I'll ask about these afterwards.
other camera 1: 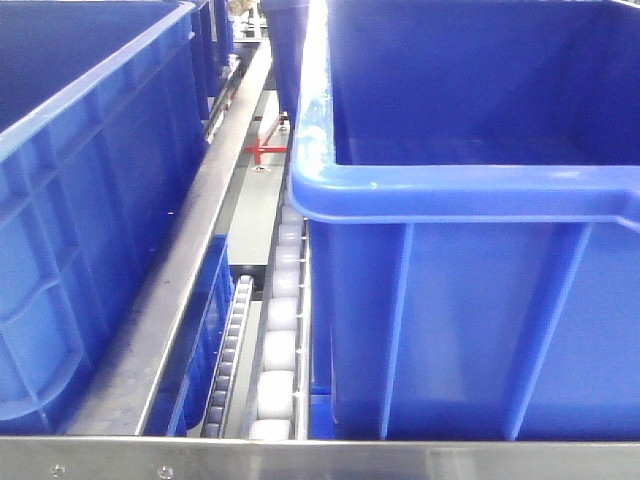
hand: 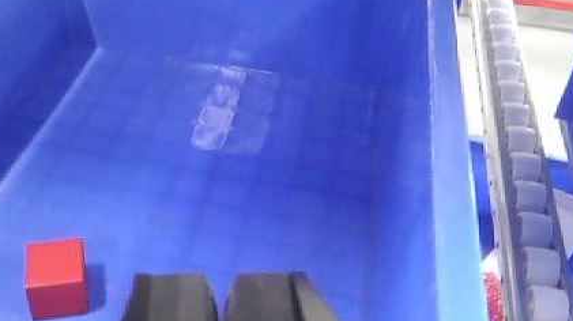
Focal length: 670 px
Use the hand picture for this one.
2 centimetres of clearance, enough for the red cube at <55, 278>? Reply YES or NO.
NO.

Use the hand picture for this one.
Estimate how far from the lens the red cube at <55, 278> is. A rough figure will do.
Approximately 41 centimetres.

